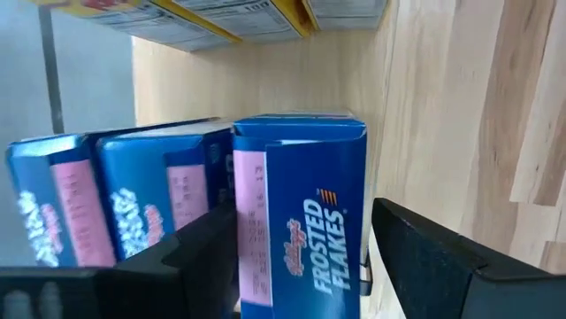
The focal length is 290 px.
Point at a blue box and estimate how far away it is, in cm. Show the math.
Location: (299, 150)
Edge pixels: (238, 215), (362, 215)
Apparent span = 362 - 238 = 124 px
True span ≈ 3.8 cm
Depth = focal length × true span / apparent span = 290 × 3.8 / 124 = 8.9 cm
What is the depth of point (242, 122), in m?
0.087
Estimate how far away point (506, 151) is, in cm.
30.9
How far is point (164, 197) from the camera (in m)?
0.096
